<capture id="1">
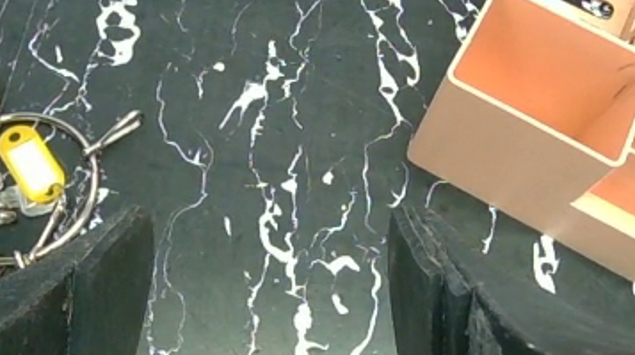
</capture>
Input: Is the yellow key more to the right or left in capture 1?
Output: left
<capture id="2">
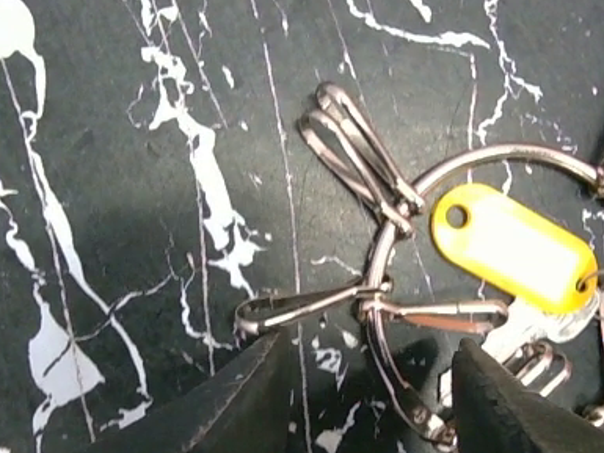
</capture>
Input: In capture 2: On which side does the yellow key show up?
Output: right
